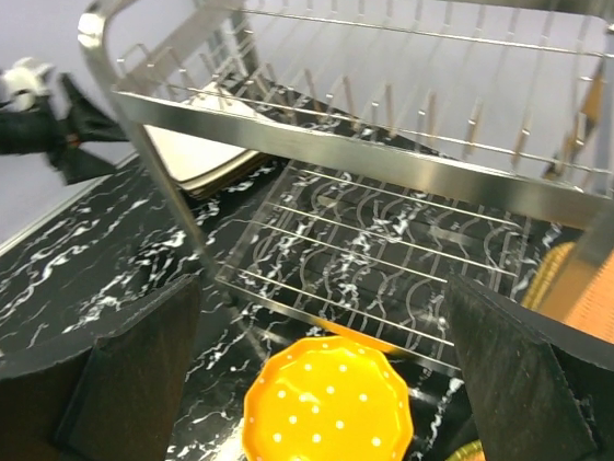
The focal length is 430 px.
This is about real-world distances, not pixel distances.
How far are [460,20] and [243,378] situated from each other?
56.0 cm

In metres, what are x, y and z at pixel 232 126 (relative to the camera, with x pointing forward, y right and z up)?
(0.321, -0.055, 0.077)

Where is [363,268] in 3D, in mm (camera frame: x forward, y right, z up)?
(643, 86, -57)

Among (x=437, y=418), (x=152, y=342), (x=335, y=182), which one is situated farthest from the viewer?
(x=335, y=182)

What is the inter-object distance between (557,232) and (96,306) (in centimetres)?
71.4

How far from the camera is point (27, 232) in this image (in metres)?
0.788

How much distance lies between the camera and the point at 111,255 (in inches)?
28.65

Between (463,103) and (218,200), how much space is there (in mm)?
441

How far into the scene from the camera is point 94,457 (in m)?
0.084

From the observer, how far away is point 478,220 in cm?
66.2

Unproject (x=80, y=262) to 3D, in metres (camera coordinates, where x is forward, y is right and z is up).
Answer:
(0.727, -0.377, -0.053)

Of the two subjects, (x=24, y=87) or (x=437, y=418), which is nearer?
(x=437, y=418)

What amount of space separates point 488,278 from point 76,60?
79.7 centimetres

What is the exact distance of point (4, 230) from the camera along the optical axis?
0.818m

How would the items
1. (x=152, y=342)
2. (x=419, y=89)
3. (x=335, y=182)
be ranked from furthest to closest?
(x=335, y=182), (x=419, y=89), (x=152, y=342)

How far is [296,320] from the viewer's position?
0.609 meters

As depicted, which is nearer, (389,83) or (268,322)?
(268,322)

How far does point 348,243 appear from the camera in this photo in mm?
674

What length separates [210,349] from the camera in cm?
60.0

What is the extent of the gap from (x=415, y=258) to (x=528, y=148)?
0.242 m

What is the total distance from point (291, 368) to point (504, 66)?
1.617ft

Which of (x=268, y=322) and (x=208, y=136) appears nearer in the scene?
(x=208, y=136)

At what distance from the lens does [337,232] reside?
690 mm
